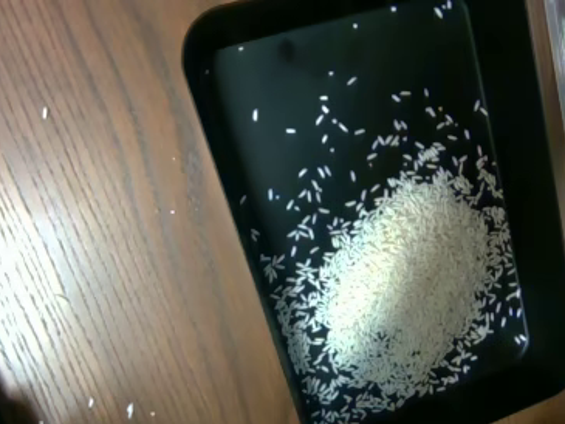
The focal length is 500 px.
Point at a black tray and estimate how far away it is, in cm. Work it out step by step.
Position in the image: (265, 45)
Edges: (247, 256), (549, 157)
Span in the image = √((549 - 247)² + (256 - 157)²) = 318 px
Real span ≈ 18.8 cm
Depth = focal length · real span / span in the image = 500 · 18.8 / 318 = 29.6 cm
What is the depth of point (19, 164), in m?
0.27
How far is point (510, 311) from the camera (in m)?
0.35
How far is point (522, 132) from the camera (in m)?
0.30
